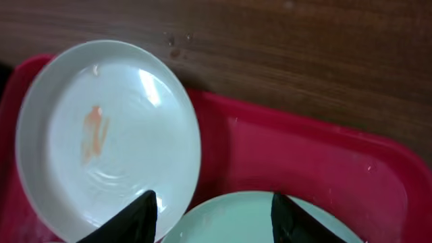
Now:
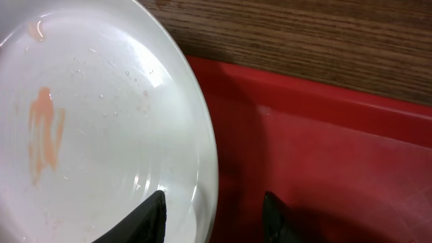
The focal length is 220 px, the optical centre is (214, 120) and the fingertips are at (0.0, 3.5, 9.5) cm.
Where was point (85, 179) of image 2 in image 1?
[120, 161]
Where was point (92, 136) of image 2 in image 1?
[126, 134]
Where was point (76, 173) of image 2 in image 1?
[114, 157]
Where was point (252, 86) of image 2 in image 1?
[223, 106]
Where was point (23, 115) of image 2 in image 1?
[81, 120]
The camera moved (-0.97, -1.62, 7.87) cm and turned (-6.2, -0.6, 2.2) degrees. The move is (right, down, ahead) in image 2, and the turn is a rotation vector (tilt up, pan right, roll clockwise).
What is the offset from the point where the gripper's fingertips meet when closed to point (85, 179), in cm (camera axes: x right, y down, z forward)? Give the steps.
Match in image 1: (120, 161)
Lens distortion: small
Corrected for the turn = (120, 161) rotated by (6.2, 0.6, -2.2) degrees = (125, 140)
Disparity in x = 125 - 85 = 40 px
Pixels from centre = 125 - 214 = -89 px
Depth = (focal length × move right - pixels from centre × move ahead) / disparity = (220 × (-0.97) - (-89) × 7.87) / 40 = (-213.4 - (-700.43)) / 40 = 487.03 / 40 = 12.2 cm
Right of the camera = (x - centre x) × depth / focal length = (85 - 214) × 12.2 / 220 = -7.2 cm
Down from the camera = (y - centre y) × depth / focal length = (179 - 120) × 12.2 / 220 = 3.3 cm
Offset = (right, down, depth) - fingertips = (-7.2, 3.3, 12.2) - (0.0, 3.5, 9.5) = (-7.2, -0.2, 2.7) cm
If I closed now, would that point be between the fingertips? no
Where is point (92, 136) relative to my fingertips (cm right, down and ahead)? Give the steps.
Match in image 1: (126, 134)
Lens distortion: small
Corrected for the turn = (126, 134) rotated by (6.2, 0.6, -2.2) degrees = (129, 113)
Disparity in x = 129 - 92 = 37 px
Pixels from centre = 129 - 214 = -85 px
Depth = (focal length × move right - pixels from centre × move ahead) / disparity = (220 × (-0.97) - (-85) × 7.87) / 37 = (-213.4 - (-668.95)) / 37 = 455.55 / 37 = 12.3 cm
Right of the camera = (x - centre x) × depth / focal length = (92 - 214) × 12.3 / 220 = -6.8 cm
Down from the camera = (y - centre y) × depth / focal length = (136 - 120) × 12.3 / 220 = 0.9 cm
Offset = (right, down, depth) - fingertips = (-6.8, 0.9, 12.3) - (0.0, 3.5, 9.5) = (-6.8, -2.6, 2.8) cm
If I closed now, would that point be between the fingertips? no
